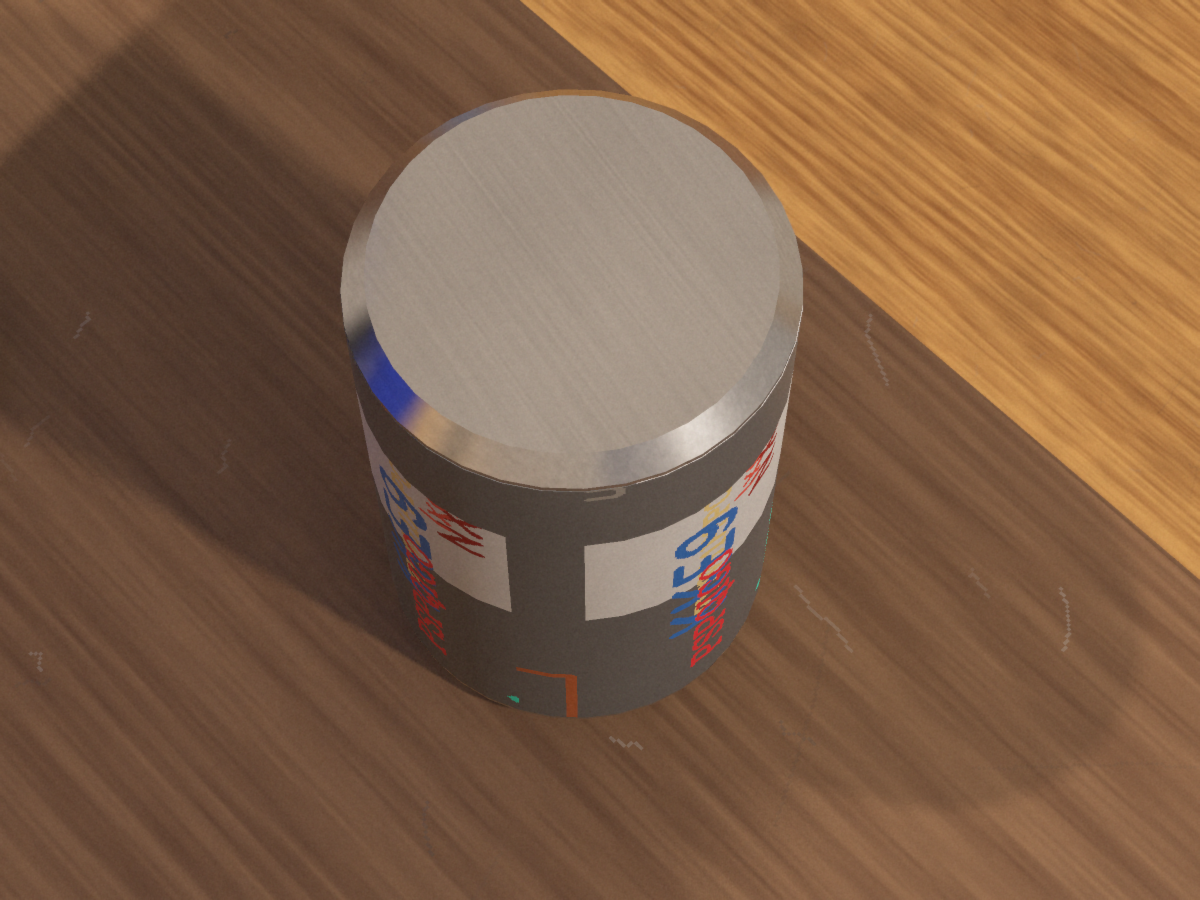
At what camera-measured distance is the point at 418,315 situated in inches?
14.62

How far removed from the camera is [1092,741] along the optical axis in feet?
1.50

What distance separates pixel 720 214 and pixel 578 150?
2.6cm

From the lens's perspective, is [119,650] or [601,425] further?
[119,650]

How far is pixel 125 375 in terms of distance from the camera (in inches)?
19.35

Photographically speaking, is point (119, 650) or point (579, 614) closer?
point (579, 614)

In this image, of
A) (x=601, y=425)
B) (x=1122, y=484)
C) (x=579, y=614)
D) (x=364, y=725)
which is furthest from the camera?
(x=1122, y=484)

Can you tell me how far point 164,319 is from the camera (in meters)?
0.50

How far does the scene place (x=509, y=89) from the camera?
524 millimetres

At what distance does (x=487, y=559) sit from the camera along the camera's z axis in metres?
0.39

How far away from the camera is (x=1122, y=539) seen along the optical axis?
1.559 feet

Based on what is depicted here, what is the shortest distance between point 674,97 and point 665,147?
1107mm

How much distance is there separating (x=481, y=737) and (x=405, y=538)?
0.193 feet

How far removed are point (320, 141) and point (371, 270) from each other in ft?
0.49

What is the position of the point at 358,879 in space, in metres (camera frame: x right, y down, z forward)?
(-0.045, 0.080, 0.444)

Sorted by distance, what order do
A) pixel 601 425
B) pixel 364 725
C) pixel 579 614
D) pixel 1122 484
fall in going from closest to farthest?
1. pixel 601 425
2. pixel 579 614
3. pixel 364 725
4. pixel 1122 484

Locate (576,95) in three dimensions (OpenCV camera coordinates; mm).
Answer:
(-4, -58, 390)

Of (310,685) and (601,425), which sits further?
(310,685)

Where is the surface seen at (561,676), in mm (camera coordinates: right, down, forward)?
(-7, 41, 434)

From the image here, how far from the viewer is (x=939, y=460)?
0.48 m

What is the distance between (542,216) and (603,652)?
86 mm

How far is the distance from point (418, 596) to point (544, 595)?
43 mm

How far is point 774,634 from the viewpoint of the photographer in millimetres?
466
